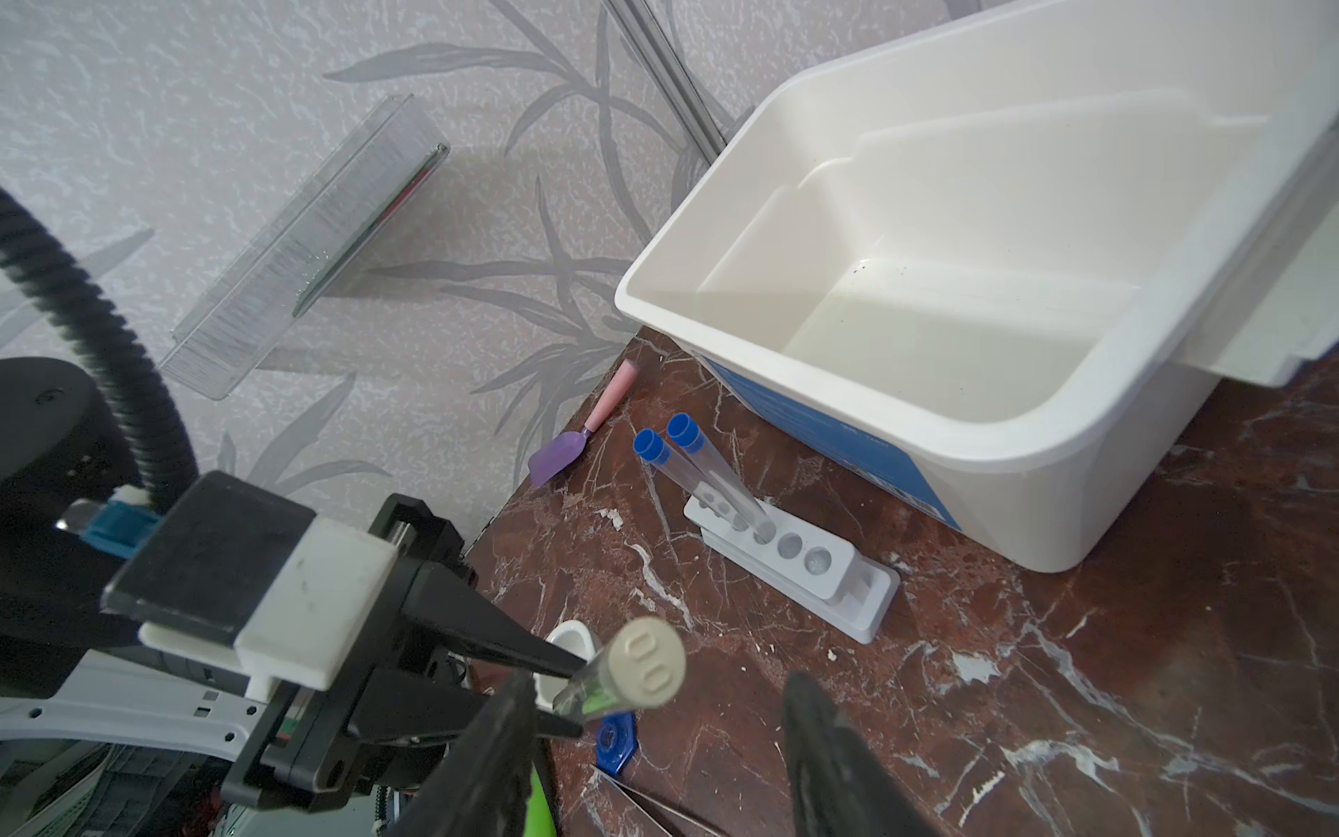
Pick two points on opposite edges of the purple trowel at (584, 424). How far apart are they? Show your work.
Actual size ≈ 19.9 cm
Edge pixels: (530, 480), (638, 369)
Size in the image = sqrt((638 - 530)^2 + (480 - 369)^2) = 155 px
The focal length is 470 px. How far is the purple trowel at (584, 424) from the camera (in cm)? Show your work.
Depth = focal length * actual size / size in the image = 470 * 19.9 / 155 = 60.3 cm
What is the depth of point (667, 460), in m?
0.279
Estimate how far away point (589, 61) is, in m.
0.644
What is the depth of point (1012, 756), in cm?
23.1
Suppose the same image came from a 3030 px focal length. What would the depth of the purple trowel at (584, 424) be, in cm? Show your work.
Depth = focal length * actual size / size in the image = 3030 * 19.9 / 155 = 389.0 cm
